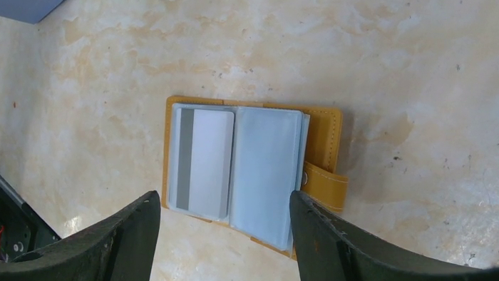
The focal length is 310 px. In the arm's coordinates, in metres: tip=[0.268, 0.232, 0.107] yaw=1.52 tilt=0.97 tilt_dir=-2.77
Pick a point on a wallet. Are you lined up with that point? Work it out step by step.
Wallet: pixel (263, 148)
Where the gripper would land if lowered straight down: (276, 184)
Error right in the picture ≈ -0.011 m
Error up in the picture ≈ 0.024 m
Picture right, in the arm's axes = (cos(yaw), sin(yaw)) = (cos(1.52), sin(1.52)) = (0.051, 0.999)
Picture up, in the arm's axes = (-sin(yaw), cos(yaw)) = (-0.999, 0.051)
Move = error right × picture right + error up × picture up = -0.011 × (0.051, 0.999) + 0.024 × (-0.999, 0.051) = (-0.025, -0.010) m
Goal = tip + move = (0.268, 0.232) + (-0.025, -0.010) = (0.243, 0.222) m
Distance to move = √((-0.025)² + (-0.010)²) = 0.027 m
Lined up (within 0.02 m)? 0.027 ≥ 0.02, so no
